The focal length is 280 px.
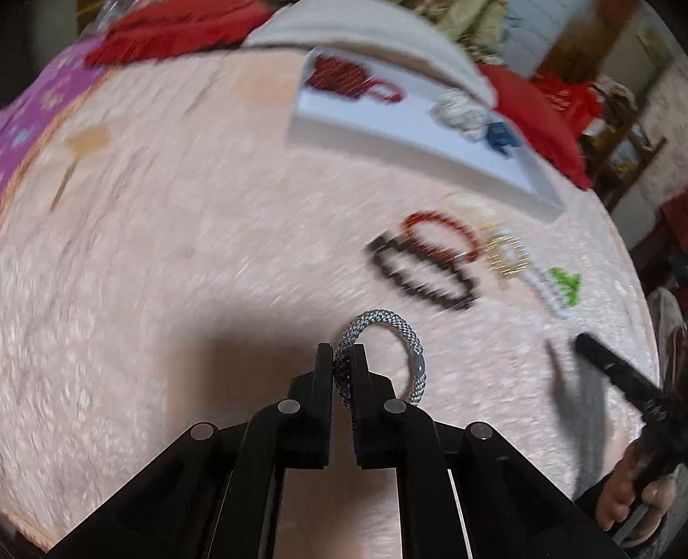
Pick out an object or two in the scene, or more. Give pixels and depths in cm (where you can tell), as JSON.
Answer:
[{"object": "bedspread", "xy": [169, 262], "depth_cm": 14.0}, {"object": "silver-grey bracelet", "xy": [387, 326]}]

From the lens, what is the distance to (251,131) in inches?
8.23

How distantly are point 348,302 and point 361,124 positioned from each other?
0.642 ft

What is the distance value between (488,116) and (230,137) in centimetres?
39.5

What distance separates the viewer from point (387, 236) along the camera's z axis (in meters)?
0.19

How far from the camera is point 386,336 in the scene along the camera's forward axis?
6.20 inches

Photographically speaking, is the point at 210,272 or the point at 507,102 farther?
the point at 507,102

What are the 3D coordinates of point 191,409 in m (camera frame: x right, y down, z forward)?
(-0.073, 0.062, 0.110)

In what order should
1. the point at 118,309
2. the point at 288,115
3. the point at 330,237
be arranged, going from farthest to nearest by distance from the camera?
the point at 288,115 > the point at 330,237 > the point at 118,309

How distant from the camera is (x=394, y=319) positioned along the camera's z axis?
0.16 m

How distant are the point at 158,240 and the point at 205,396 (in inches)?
3.84

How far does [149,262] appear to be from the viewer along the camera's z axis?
0.14 metres

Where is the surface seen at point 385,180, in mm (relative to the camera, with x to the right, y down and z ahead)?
(34, -83, 222)

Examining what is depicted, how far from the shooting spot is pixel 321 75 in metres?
0.25

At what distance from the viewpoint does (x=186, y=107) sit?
0.21 meters

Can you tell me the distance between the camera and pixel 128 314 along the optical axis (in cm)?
11.9

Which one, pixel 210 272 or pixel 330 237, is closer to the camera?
pixel 210 272

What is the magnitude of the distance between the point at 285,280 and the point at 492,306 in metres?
0.15
